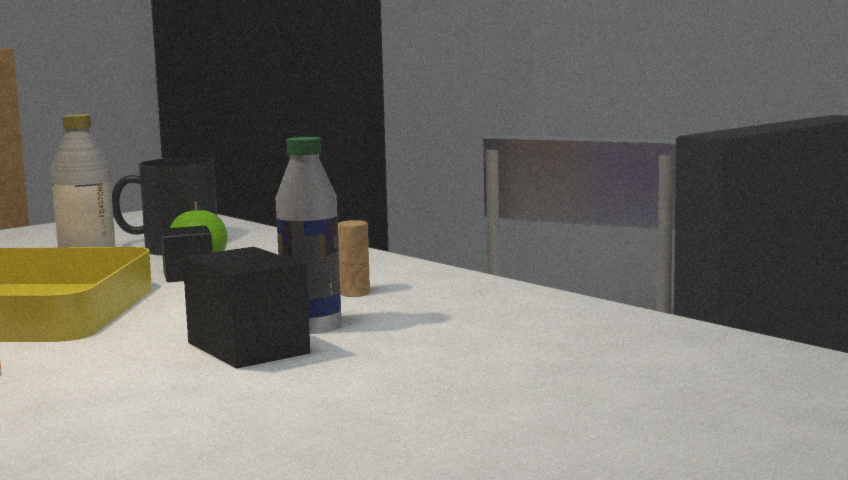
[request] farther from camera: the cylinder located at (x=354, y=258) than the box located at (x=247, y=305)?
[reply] yes
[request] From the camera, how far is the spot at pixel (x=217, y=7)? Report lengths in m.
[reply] around 2.64 metres
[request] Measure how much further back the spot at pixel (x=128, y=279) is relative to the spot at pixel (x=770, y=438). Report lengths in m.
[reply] around 0.39 metres
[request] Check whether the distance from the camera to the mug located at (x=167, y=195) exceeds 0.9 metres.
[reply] yes
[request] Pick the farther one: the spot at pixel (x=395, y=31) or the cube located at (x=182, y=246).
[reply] the spot at pixel (x=395, y=31)
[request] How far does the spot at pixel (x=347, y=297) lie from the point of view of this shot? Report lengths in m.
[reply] around 1.20 metres
